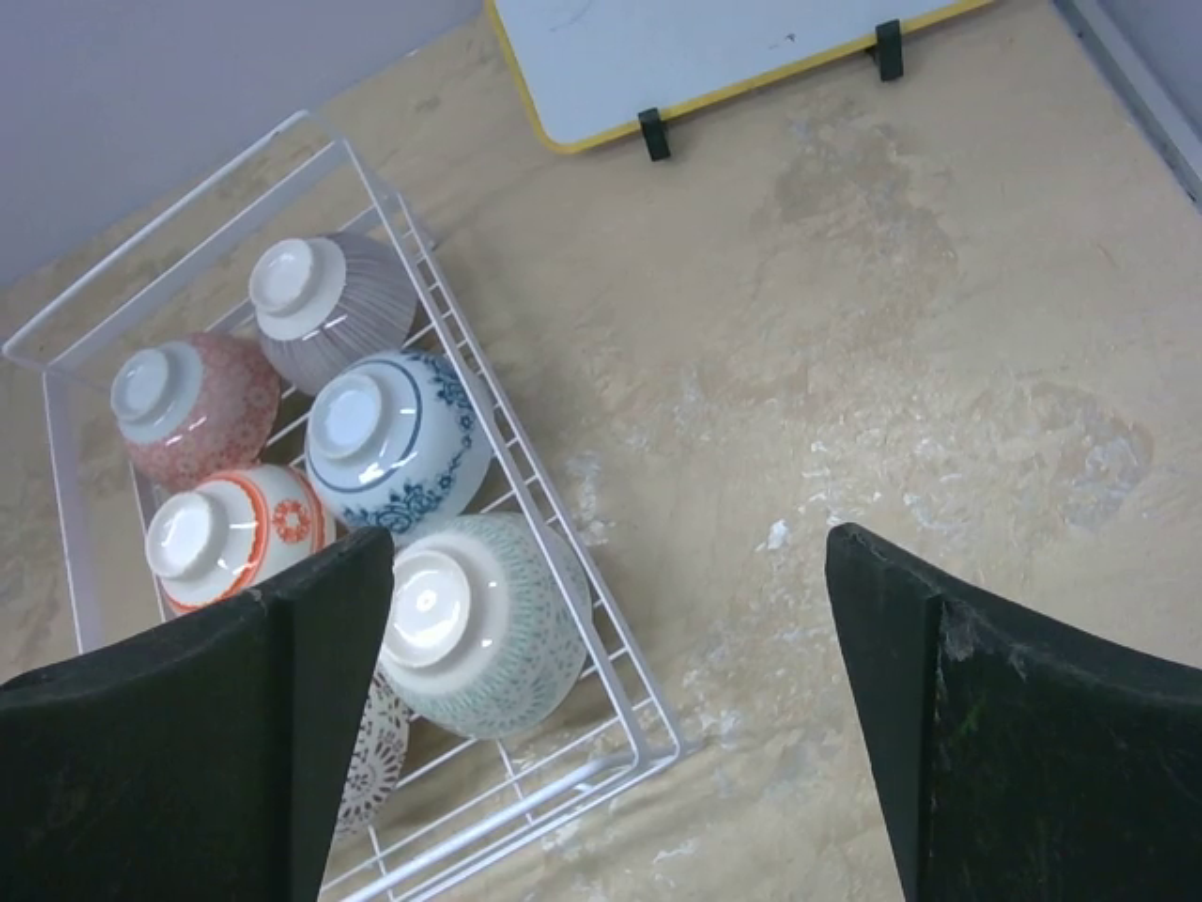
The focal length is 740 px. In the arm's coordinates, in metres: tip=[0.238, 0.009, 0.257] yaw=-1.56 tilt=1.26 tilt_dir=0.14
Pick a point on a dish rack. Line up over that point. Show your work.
Dish rack: at (577, 765)
Going straight down, the gripper lands at: (797, 650)
Gap right in the image ≈ -0.121 m
Gap up in the image ≈ -0.057 m
Image right, in the arm's axes = (cos(yaw), sin(yaw)) = (cos(-1.56), sin(-1.56)) = (0.011, -1.000)
Image up, in the arm's axes = (-sin(yaw), cos(yaw)) = (1.000, 0.011)
Move = gap right × image right + gap up × image up = -0.121 × (0.011, -1.000) + (-0.057) × (1.000, 0.011) = (-0.058, 0.120) m
Goal = tip + move = (0.238, 0.009) + (-0.058, 0.120) = (0.180, 0.129) m
Length of the move = √((-0.058)² + 0.120²) = 0.133 m
Already lined up (within 0.02 m)? 0.133 ≥ 0.02, so no
